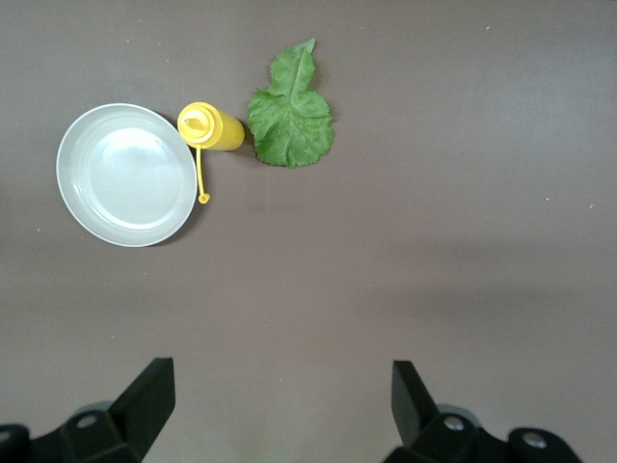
(1) how far behind point <128, 110>, depth-wise, is point <544, 359>?
Solution: That's about 8.2 centimeters.
(2) How far is point <544, 359> from point <128, 110>?
Solution: Somewhere around 72.1 centimeters.
(3) What's the depth to point <491, 168>?
Solution: Estimated at 52.8 centimeters.
(4) Tell me the distance from the viewpoint to point <388, 213>.
Solution: Depth: 54.5 centimeters.
(5) What's the distance to point <500, 424> from the camera position?
Solution: The camera is 60.9 centimeters from point <500, 424>.
(6) What's the depth of point <579, 285> in this frame?
Solution: I'd estimate 55.9 centimeters.
